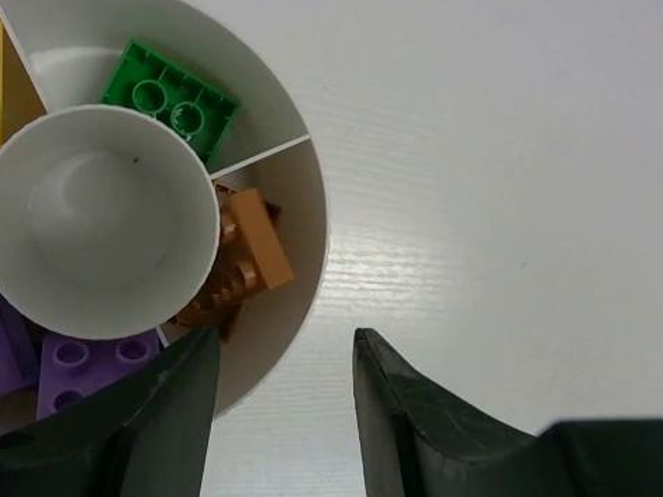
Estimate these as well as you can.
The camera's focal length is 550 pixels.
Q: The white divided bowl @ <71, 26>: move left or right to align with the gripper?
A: Right.
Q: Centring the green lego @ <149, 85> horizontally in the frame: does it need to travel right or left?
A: Right.
